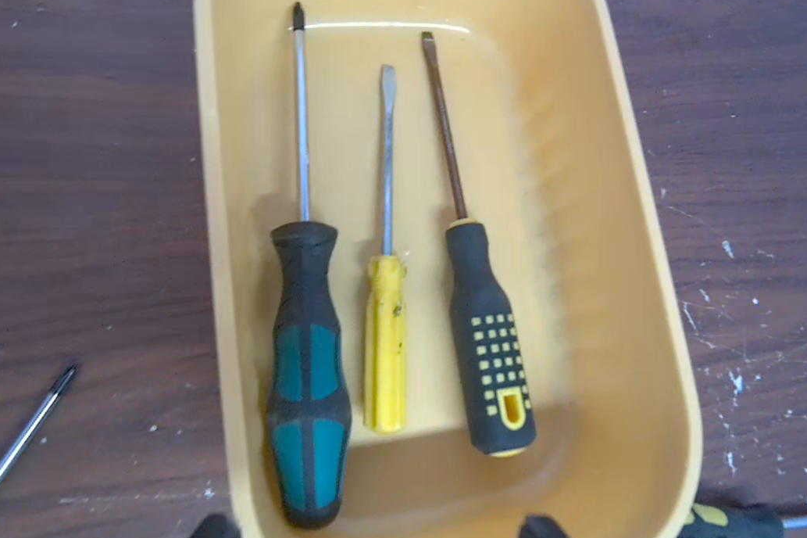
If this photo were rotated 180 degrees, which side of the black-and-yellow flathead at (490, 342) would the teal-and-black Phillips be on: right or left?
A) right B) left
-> A) right
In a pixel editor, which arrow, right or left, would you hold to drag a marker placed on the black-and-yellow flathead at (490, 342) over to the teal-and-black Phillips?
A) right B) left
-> B) left
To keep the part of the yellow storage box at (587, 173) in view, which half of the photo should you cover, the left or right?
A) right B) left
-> B) left
